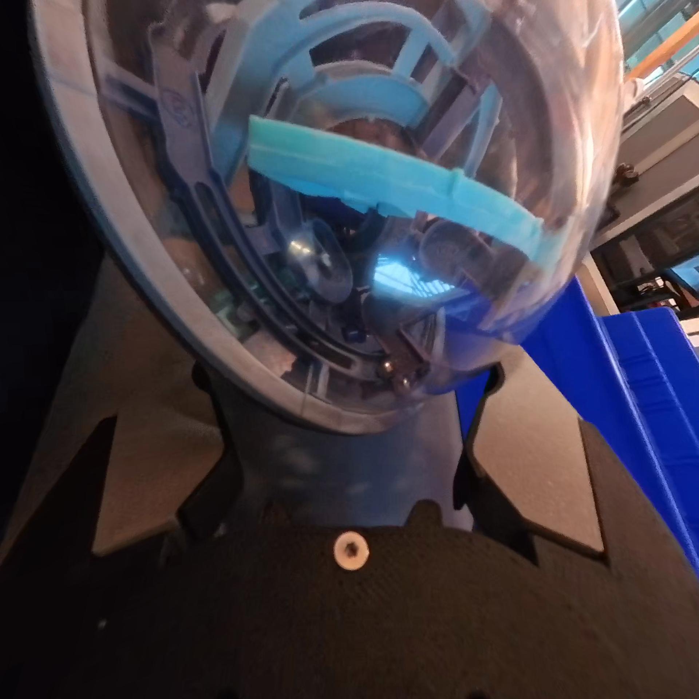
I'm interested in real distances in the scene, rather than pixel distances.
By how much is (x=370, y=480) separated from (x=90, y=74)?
173 millimetres

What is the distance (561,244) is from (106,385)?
0.537 feet

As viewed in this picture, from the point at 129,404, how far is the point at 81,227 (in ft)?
0.367

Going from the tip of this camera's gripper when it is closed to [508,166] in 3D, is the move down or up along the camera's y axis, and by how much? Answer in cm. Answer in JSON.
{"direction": "up", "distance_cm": 2.8}

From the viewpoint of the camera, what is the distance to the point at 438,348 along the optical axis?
7.9 centimetres

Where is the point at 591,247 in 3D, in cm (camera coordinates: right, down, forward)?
(58.8, -25.0, 71.4)

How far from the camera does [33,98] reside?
125 millimetres

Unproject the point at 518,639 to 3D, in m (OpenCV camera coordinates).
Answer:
(0.023, 0.040, 0.041)

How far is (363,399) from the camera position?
3.10 inches

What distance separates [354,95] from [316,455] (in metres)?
0.142

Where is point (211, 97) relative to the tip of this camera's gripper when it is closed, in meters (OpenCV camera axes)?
(-0.026, -0.034, -0.097)

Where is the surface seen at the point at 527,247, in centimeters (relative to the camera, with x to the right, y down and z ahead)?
(4.2, -2.4, 6.9)

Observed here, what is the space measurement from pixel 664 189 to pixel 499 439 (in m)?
0.901

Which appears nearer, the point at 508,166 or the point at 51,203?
the point at 508,166

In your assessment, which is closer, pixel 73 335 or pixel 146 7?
pixel 146 7

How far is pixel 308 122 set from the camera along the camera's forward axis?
62mm

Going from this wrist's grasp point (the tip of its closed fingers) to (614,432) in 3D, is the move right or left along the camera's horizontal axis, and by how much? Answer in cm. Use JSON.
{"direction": "right", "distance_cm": 11.8}

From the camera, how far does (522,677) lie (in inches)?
1.49

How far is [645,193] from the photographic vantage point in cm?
64.3

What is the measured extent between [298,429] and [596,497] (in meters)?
0.120

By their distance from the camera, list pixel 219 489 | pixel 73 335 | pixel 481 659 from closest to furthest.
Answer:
pixel 481 659
pixel 219 489
pixel 73 335

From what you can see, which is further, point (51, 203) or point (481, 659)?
point (51, 203)

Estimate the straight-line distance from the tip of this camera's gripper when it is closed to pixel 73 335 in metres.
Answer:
0.118

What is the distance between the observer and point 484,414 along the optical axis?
0.082 metres

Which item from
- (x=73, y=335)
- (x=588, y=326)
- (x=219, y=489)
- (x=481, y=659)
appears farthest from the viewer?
(x=588, y=326)

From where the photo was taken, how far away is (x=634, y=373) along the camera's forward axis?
28.5 cm

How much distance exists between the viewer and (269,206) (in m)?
0.062
